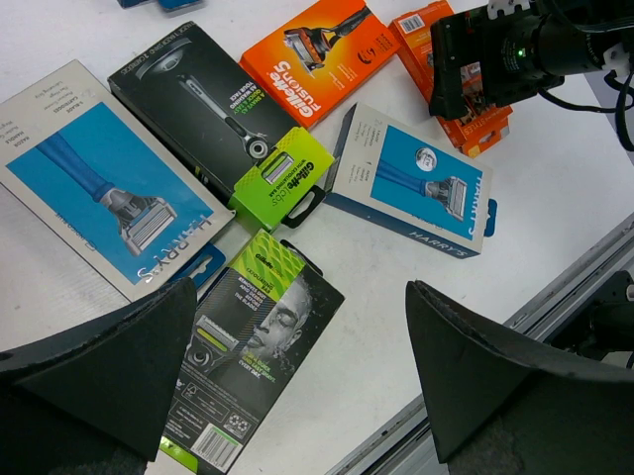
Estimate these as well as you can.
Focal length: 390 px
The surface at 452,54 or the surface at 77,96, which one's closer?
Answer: surface at 77,96
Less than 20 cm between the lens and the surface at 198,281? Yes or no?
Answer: no
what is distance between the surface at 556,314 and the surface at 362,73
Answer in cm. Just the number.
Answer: 39.0
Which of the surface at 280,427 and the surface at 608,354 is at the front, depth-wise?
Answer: surface at 280,427
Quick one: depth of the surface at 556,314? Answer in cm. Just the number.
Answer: 50.0
